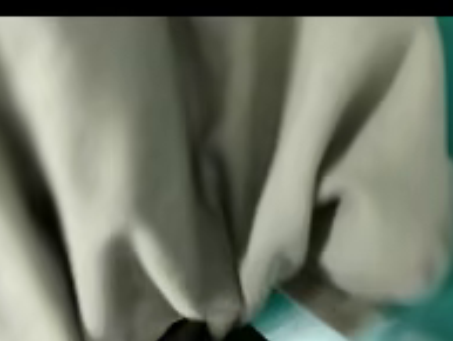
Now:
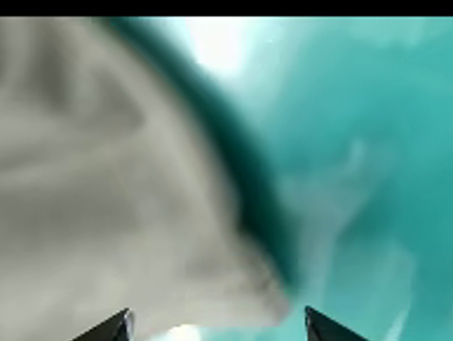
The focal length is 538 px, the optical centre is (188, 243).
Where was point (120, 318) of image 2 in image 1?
on the gripper
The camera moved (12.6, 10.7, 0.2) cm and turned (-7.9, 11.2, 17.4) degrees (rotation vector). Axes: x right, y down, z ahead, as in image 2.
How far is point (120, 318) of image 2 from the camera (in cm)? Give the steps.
Same point in image 1: it moves with the camera, so can't triangulate
Depth by eye ≈ 15.8 cm
